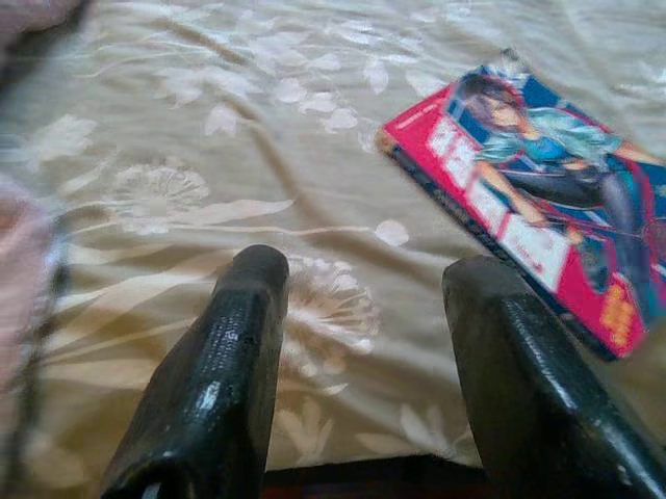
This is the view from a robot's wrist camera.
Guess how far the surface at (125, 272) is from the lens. about 223 mm
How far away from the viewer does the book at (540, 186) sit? about 279 mm
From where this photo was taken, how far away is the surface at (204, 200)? about 252 mm
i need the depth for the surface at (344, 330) about 231 mm
